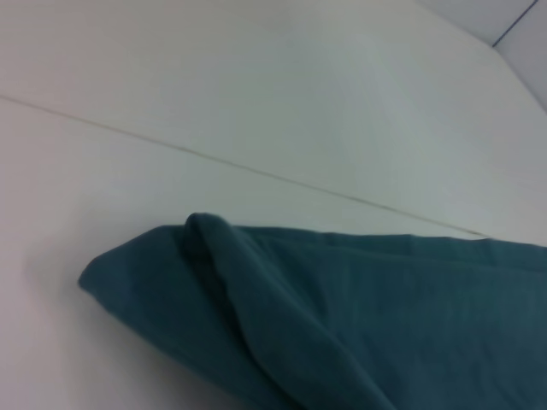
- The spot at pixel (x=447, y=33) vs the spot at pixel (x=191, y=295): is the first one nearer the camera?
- No.
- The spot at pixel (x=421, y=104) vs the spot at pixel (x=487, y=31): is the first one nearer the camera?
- Yes.
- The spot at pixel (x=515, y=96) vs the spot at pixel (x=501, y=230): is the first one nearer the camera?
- No.
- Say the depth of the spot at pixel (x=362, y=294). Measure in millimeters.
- Around 325 millimetres.
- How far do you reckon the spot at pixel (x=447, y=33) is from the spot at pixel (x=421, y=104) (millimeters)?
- Around 359 millimetres.
